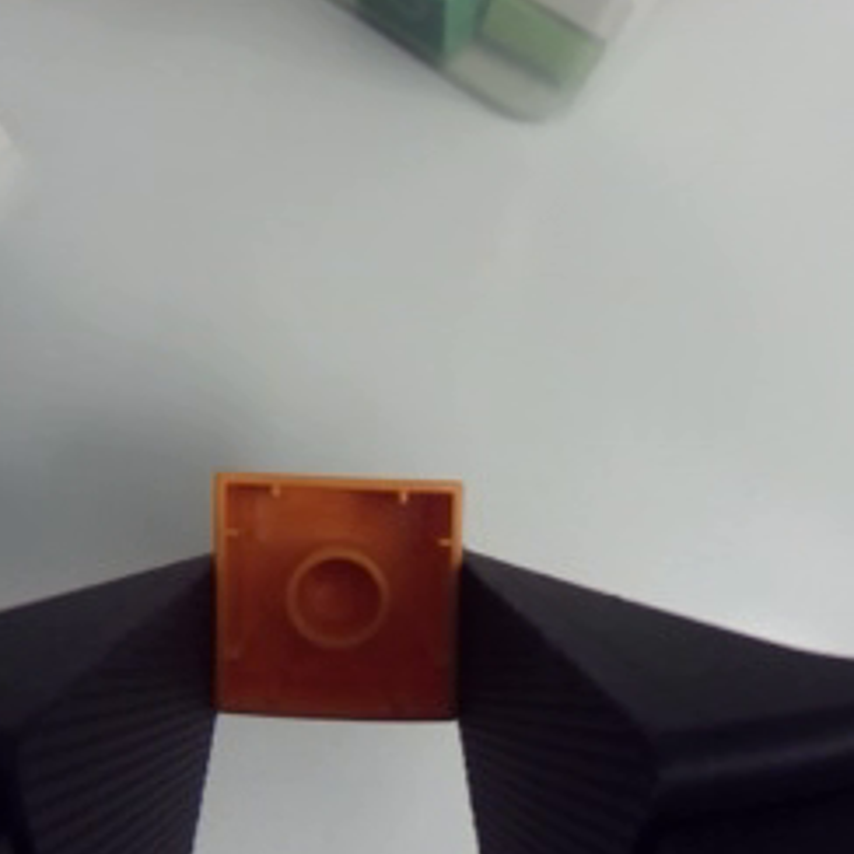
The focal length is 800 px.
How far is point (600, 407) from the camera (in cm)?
17.7
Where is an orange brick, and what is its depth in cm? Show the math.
Position in the image: (334, 547)
Endpoints: (332, 717), (338, 482)
Span in pixels = √((338 - 332)² + (717 - 482)²) = 235 px
Actual span ≈ 3.0 cm
Depth = focal length × actual span / span in pixels = 800 × 3.0 / 235 = 10.2 cm
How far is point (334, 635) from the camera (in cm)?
9.5
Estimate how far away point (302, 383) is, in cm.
17.9
